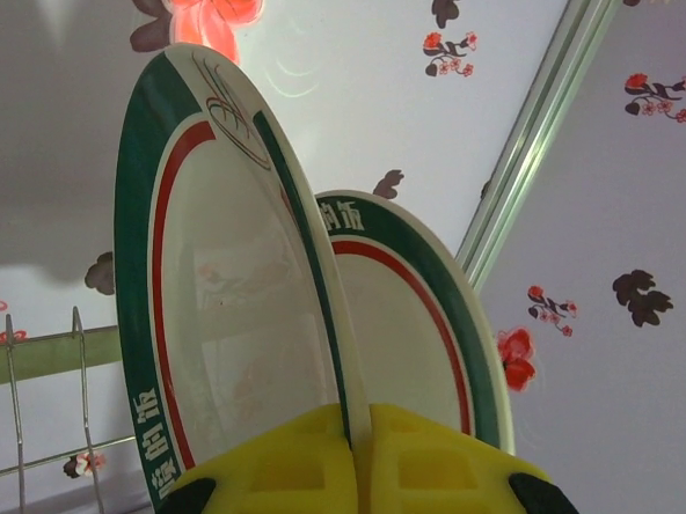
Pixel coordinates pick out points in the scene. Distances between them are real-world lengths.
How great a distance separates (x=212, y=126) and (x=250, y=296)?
0.06 metres

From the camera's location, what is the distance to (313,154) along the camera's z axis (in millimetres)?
401

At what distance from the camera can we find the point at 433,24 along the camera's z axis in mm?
388

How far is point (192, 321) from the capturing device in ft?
0.63

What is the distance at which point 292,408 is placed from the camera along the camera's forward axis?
0.15 m

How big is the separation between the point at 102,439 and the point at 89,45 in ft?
1.23

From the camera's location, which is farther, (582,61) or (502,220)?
(502,220)

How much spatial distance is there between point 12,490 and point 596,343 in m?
0.61

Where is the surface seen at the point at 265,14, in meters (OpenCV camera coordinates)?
(-0.055, -0.173, 0.318)

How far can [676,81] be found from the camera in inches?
15.84

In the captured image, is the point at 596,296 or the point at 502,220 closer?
the point at 596,296

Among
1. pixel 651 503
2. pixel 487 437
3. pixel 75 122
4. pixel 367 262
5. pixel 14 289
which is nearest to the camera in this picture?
pixel 487 437

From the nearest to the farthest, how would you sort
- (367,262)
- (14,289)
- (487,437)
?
1. (487,437)
2. (367,262)
3. (14,289)

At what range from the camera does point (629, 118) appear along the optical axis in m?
0.43

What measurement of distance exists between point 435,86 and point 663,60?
214 millimetres

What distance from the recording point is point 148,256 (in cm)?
19.5

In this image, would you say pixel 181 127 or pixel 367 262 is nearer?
pixel 181 127

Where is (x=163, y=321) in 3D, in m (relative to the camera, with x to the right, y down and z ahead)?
(-0.079, 0.028, 0.202)

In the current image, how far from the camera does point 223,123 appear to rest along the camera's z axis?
0.427 ft

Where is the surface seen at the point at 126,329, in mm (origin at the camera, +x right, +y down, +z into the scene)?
(-103, 34, 217)

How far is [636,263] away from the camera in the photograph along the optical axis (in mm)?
443

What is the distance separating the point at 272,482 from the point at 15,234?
0.33 meters

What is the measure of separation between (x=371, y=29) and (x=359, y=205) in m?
0.23
